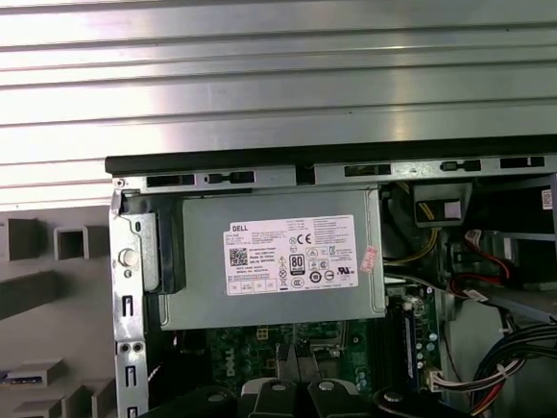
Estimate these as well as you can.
<question>How much distance separates the camera from the point at x=552, y=54, in centimetres?</question>
<answer>39.9 centimeters</answer>
<question>If I'm looking through this camera, how far away is the fixture @ x=25, y=293, in centimetres?</question>
<answer>32.3 centimeters</answer>
<question>Which object, the point at x=152, y=110 or the point at x=23, y=300, has more distance to the camera?</question>
<answer>the point at x=152, y=110</answer>
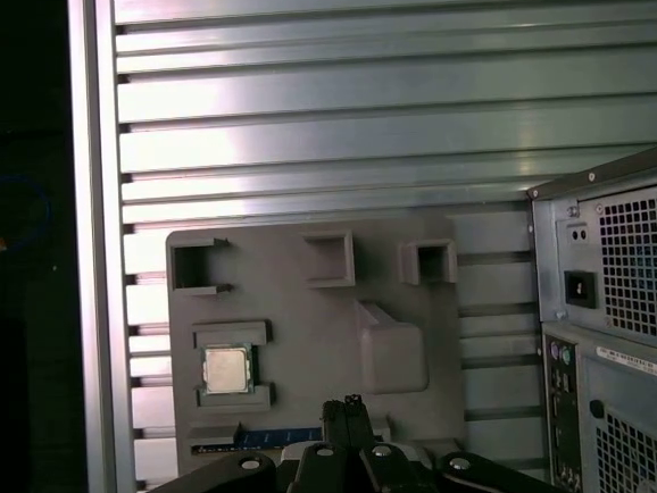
<question>How much distance separates the camera from the grey fixture plate @ x=318, y=307, in centimetres?</question>
<answer>34.2 centimeters</answer>
<question>If I'm looking through this camera, how far away is the cpu @ x=229, y=369, in centimetres?</question>
<answer>32.7 centimeters</answer>
<question>Which object, the point at x=350, y=437 or the point at x=205, y=381, has more distance to the camera?</question>
<answer>the point at x=205, y=381</answer>
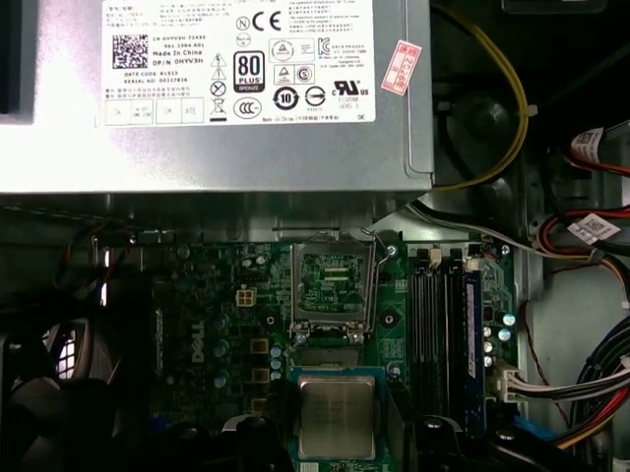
<question>How much distance separates the camera from the socket @ x=334, y=285, in centimetres?</question>
<answer>24.9 centimeters</answer>
<question>If I'm looking through this camera, how far away is the white label @ x=218, y=88, in centimetres?</question>
<answer>10.9 centimeters</answer>
<question>Which object, the point at x=117, y=146 or the cpu @ x=337, y=416, has more distance to the camera?</question>
<answer>the cpu @ x=337, y=416</answer>
